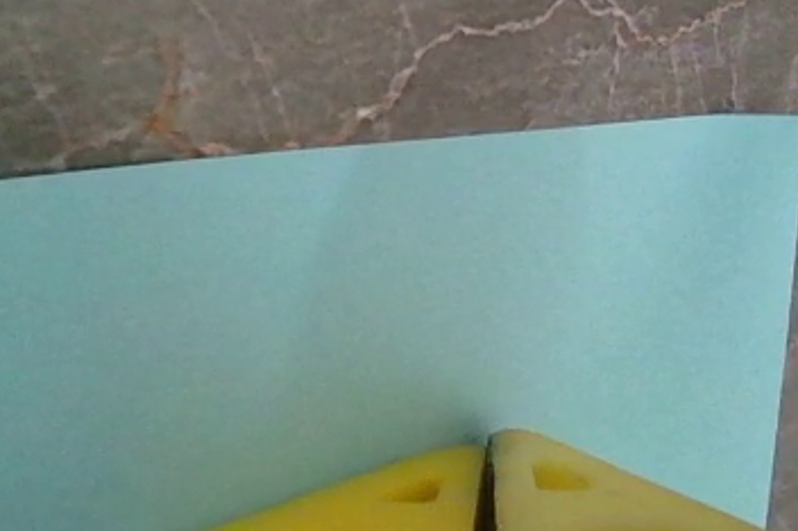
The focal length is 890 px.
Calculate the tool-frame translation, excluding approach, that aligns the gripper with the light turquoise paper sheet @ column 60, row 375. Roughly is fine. left 29 mm, then up 31 mm
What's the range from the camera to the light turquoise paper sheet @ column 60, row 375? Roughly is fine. 62 mm
